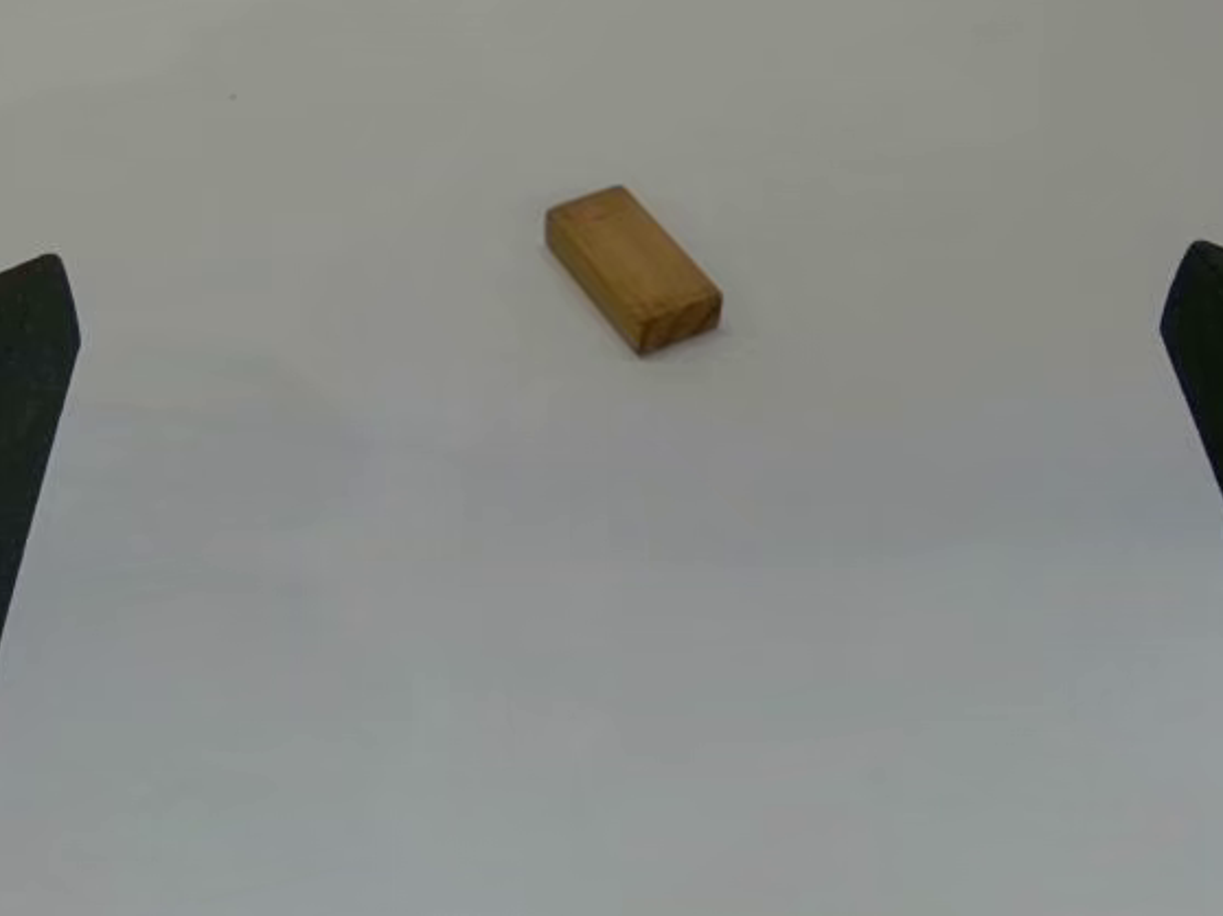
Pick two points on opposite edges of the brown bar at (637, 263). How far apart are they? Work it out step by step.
True span ~ 3.3 cm
Endpoints: (590, 304), (670, 235)
Span in the image = sqrt((670 - 590)**2 + (304 - 235)**2) = 106 px
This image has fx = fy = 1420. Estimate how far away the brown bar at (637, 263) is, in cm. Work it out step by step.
Distance from the camera = focal length * true span / span in the image = 1420 * 3.3 / 106 = 44.2 cm
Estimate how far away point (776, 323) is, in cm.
43.7
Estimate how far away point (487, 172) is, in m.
0.494
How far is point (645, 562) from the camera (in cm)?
37.1
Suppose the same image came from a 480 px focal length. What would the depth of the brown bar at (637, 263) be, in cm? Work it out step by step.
Distance from the camera = focal length * true span / span in the image = 480 * 3.3 / 106 = 14.9 cm
